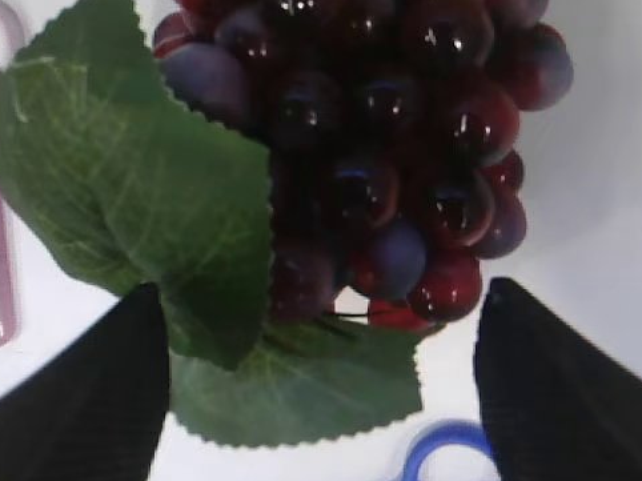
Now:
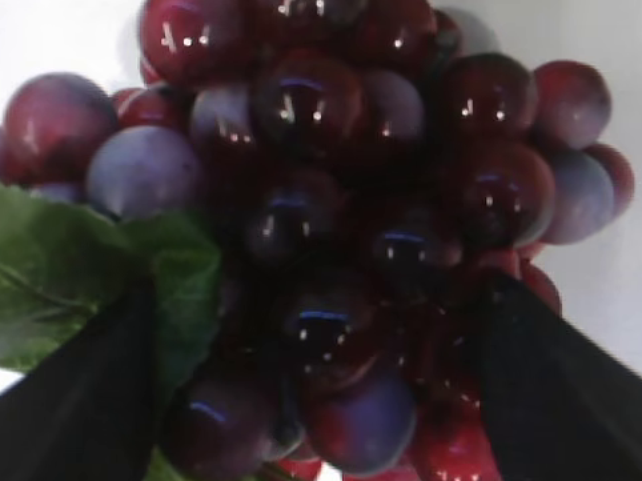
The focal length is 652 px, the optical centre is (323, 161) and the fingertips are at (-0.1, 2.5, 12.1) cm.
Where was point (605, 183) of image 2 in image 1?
[556, 58]
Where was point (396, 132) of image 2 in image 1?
[376, 19]
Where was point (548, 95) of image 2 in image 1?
out of view
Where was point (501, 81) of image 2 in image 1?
out of view
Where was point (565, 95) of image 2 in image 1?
out of view
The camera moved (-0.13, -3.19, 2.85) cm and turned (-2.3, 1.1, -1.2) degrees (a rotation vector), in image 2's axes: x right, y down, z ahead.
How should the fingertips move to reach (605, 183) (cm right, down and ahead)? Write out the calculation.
Same point in image 1: (556, 58)
Lens distortion: small
Without the rotation = (556, 58) rotated by (2.3, -1.1, 1.2) degrees = (546, 37)
Disparity in y = 37 - 183 = -146 px
Pixels from centre = 37 - 161 = -124 px
Depth = (focal length * move down - pixels from centre * move ahead) / disparity = (652 * (-3.19) - (-124) * 2.85) / (-146) = (-2079.88 - (-353.4)) / (-146) = -1726.48 / (-146) = 11.8 cm
Right of the camera = (x - centre x) * depth / focal length = (605 - 323) * 11.8 / 652 = 5.1 cm
Down from the camera = (y - centre y) * depth / focal length = (183 - 161) * 11.8 / 652 = 0.4 cm
From the fingertips = (right, down, depth) - fingertips = (5.1, 0.4, 11.8) - (-0.1, 2.5, 12.1) = (5.2, -2.1, -0.3) cm
Between the fingers? no
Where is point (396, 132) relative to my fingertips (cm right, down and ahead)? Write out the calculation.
Same point in image 1: (376, 19)
Lens distortion: small
Without the rotation = (376, 19) rotated by (2.3, -1.1, 1.2) degrees = (367, -7)
Disparity in y = -7 - 132 = -139 px
Pixels from centre = -7 - 161 = -168 px
Depth = (focal length * move down - pixels from centre * move ahead) / disparity = (652 * (-3.19) - (-168) * 2.85) / (-139) = (-2079.88 - (-478.8)) / (-139) = -1601.08 / (-139) = 11.5 cm
Right of the camera = (x - centre x) * depth / focal length = (396 - 323) * 11.5 / 652 = 1.3 cm
Down from the camera = (y - centre y) * depth / focal length = (132 - 161) * 11.5 / 652 = -0.5 cm
From the fingertips = (right, down, depth) - fingertips = (1.3, -0.5, 11.5) - (-0.1, 2.5, 12.1) = (1.4, -3.0, -0.6) cm
Between the fingers? no
